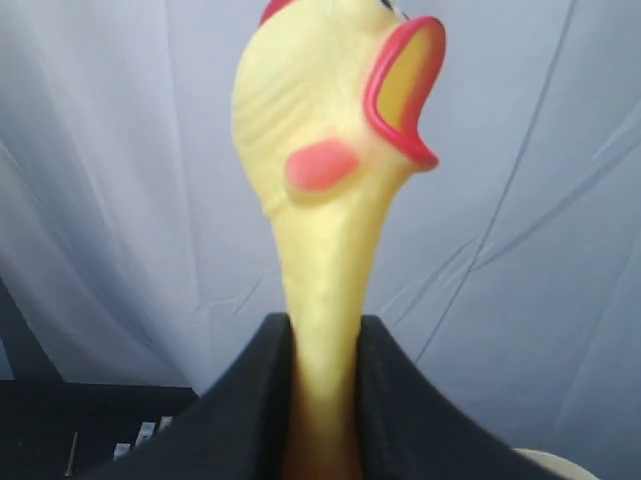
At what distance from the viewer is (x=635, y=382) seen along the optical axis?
561 mm

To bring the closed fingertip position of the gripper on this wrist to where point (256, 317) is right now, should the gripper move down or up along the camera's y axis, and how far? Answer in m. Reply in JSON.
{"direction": "down", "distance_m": 0.075}

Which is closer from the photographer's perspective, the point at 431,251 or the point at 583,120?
the point at 583,120

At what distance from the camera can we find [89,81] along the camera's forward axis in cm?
40.8

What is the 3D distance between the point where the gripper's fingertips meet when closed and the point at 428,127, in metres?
0.331

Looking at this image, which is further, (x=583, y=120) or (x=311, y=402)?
(x=583, y=120)

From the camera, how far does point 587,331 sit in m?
0.528

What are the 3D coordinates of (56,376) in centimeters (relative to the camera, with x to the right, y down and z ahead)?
(-39.6, 24.0, 75.2)

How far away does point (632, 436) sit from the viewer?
0.606m

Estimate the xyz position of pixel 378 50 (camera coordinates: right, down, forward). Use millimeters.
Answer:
(13, -36, 106)

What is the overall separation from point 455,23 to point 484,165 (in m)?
0.125

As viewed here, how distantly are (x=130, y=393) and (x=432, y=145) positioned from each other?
2.030ft

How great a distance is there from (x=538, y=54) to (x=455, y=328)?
0.290 meters

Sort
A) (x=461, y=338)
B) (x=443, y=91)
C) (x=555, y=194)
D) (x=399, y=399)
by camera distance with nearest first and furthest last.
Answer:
1. (x=399, y=399)
2. (x=443, y=91)
3. (x=555, y=194)
4. (x=461, y=338)

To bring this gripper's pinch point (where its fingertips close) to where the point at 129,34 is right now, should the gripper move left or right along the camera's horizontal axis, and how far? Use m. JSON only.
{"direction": "left", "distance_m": 0.148}

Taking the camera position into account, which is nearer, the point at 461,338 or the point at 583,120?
the point at 583,120

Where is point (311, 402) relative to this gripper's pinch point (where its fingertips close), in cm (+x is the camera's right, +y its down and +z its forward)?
(-0.3, 0.6, -1.9)

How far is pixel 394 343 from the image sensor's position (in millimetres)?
100

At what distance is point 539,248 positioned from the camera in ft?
1.576

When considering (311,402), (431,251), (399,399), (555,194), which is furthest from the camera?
(431,251)

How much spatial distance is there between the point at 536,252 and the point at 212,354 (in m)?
0.368

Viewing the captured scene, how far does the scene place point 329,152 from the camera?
0.334 feet

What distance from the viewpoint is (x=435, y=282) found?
508 millimetres

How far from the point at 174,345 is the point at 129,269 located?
4.62 inches

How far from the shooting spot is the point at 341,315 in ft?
0.337

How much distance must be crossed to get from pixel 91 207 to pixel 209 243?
0.124 metres

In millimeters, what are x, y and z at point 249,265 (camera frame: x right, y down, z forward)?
(-69, 48, 494)
